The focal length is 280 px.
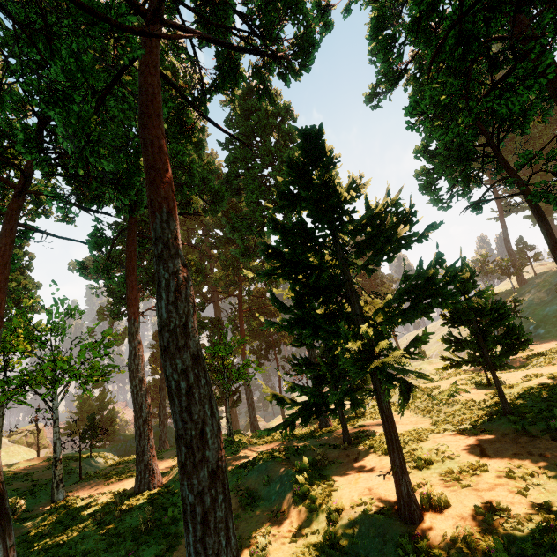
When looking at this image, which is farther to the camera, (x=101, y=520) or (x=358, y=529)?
(x=101, y=520)

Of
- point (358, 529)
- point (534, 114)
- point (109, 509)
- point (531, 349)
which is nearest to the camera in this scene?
point (358, 529)

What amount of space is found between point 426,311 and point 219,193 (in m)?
18.4

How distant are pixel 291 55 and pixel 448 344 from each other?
1384 cm

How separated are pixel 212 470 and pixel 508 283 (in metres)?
87.1

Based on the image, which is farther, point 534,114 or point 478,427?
point 534,114

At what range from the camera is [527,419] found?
10147mm

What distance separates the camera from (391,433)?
24.7 feet

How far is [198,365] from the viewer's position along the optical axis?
5826 millimetres

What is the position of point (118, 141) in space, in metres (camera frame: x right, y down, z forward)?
(-9.36, -8.01, 16.48)

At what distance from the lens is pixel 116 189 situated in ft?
40.3

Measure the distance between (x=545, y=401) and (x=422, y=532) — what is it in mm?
8239

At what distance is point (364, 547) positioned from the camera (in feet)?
22.7

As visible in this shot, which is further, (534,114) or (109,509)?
(534,114)

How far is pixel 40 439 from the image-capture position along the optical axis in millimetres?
56669

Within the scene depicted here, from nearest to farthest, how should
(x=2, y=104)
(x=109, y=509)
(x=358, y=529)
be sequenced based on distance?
(x=2, y=104) < (x=358, y=529) < (x=109, y=509)

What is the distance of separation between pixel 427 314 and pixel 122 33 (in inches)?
362

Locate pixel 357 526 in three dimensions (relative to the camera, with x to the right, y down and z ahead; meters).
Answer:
(2.10, 6.62, 7.49)

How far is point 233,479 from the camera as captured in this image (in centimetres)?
1315

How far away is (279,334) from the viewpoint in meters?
45.0

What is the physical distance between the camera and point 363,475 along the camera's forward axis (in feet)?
33.9

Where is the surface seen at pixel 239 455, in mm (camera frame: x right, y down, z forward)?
(-2222, 9938, 15798)

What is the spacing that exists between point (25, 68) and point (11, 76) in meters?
0.94
